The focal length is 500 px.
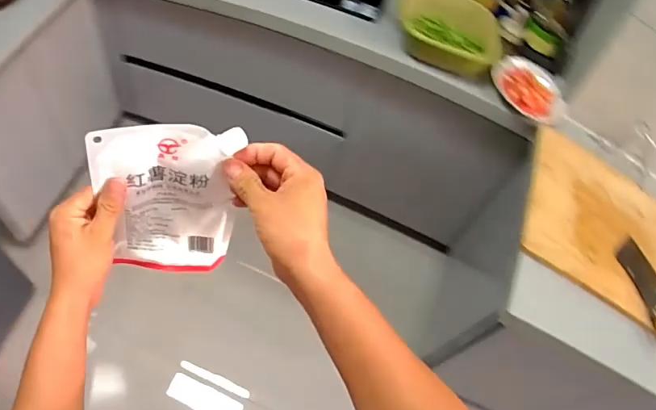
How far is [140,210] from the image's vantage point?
1.579 feet

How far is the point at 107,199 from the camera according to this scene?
0.44 meters

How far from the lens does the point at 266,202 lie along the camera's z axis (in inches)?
16.95

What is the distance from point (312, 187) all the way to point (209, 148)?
0.324ft

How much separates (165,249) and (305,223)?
0.616 ft

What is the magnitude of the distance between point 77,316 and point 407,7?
101.3 cm

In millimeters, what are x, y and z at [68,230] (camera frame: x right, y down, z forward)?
(-239, 20, 414)

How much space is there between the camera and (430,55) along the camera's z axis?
1.12 metres

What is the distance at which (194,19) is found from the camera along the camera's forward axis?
1.32m

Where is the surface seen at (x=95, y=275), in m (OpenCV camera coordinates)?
(-0.217, 0.064, 0.426)

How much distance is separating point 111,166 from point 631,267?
107.4 centimetres

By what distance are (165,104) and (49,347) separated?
4.870 ft

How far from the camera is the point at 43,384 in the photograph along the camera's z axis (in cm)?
35.1

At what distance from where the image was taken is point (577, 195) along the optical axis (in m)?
0.99

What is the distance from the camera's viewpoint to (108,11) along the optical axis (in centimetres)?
134.7

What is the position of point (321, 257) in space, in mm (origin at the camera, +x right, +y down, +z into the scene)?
(-5, 44, 417)

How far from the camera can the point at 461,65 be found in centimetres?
110.8
